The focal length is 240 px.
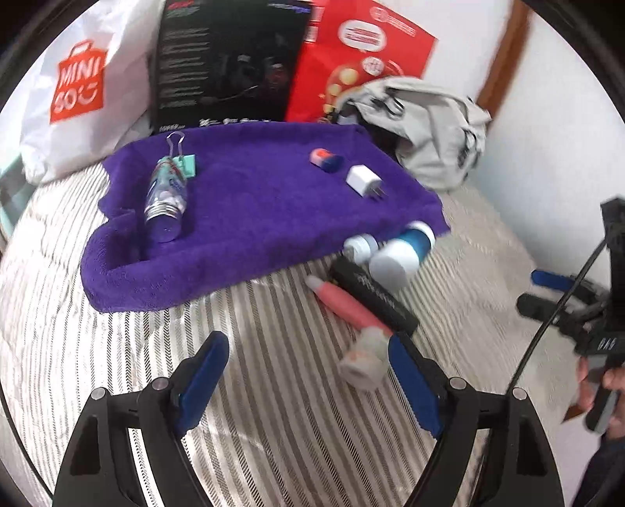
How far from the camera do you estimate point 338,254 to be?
0.20m

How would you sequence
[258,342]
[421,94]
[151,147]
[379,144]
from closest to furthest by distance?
1. [258,342]
2. [151,147]
3. [421,94]
4. [379,144]

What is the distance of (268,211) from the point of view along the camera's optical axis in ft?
0.71

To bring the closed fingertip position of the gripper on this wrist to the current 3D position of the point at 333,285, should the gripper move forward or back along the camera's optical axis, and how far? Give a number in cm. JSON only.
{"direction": "forward", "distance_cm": 4.5}

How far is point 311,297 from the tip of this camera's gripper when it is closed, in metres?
0.05

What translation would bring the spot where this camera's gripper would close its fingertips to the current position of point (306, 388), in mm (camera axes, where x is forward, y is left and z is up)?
(8, 2, -39)

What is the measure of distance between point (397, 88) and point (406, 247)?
247 millimetres

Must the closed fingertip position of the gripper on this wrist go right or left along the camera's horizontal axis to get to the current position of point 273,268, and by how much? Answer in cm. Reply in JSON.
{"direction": "left", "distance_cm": 2.6}

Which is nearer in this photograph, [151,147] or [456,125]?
[151,147]

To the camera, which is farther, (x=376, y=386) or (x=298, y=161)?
(x=298, y=161)

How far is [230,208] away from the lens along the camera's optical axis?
20.9 centimetres

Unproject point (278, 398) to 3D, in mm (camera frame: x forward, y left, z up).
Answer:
(131, 19, -78)

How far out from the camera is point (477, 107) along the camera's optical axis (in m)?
0.34

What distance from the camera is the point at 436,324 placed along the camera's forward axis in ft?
0.62

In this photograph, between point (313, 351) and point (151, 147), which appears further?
point (151, 147)

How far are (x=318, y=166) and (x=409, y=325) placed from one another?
0.709ft

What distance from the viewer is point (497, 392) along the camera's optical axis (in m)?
0.15

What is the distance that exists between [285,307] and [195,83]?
1.075ft

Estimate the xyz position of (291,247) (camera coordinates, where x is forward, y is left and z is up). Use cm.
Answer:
(16.7, 1.2, 1.7)

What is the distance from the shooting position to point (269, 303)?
169mm

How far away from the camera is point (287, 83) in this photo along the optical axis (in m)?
0.28

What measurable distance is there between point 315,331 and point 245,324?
0.158ft

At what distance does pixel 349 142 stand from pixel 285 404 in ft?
1.13

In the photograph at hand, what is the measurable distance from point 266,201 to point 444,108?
0.28 metres

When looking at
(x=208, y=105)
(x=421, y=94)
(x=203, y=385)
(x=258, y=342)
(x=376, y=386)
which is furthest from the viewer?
(x=208, y=105)

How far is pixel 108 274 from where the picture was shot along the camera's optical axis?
109mm

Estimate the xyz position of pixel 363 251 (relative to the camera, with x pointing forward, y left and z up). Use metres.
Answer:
(0.190, -0.044, 0.016)
